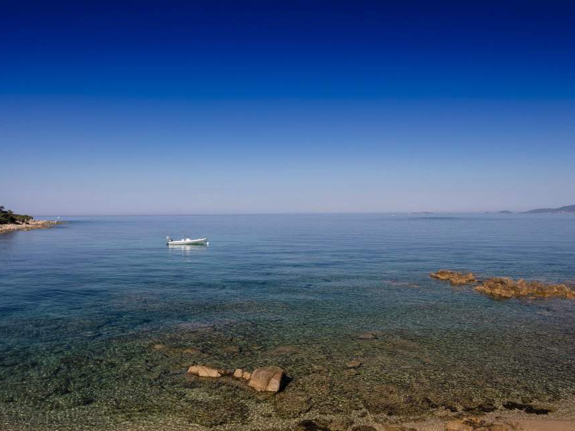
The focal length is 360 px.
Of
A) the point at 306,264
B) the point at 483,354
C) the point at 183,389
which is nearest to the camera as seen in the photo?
the point at 183,389

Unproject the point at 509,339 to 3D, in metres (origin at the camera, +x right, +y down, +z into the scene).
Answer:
(14.48, 8.14, 23.23)

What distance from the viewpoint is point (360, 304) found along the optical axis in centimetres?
3188

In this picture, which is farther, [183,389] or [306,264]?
[306,264]

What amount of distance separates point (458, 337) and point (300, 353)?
10.9 m

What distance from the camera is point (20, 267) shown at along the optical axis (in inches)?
2058

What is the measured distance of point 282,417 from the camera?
14478mm

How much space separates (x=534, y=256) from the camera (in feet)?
199

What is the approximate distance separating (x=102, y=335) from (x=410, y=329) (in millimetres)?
21146

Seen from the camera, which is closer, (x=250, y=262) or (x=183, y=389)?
(x=183, y=389)

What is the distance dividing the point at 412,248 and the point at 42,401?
234 feet

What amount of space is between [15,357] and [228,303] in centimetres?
1574

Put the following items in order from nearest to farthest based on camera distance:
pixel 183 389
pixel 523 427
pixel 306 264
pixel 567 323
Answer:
1. pixel 523 427
2. pixel 183 389
3. pixel 567 323
4. pixel 306 264

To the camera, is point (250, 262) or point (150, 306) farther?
point (250, 262)

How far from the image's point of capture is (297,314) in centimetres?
2906

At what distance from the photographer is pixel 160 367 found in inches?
755

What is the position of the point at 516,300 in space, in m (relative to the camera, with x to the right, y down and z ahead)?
(21.52, 8.03, 33.60)

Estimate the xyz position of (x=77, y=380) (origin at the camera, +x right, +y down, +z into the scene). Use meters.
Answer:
(-10.41, 8.22, 17.82)

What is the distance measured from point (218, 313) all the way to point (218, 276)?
1709 centimetres

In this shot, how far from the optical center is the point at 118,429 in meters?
14.0

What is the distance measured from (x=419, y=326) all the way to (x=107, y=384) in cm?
2009

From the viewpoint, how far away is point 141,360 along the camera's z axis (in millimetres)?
20055

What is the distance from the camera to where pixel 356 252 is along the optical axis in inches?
2782
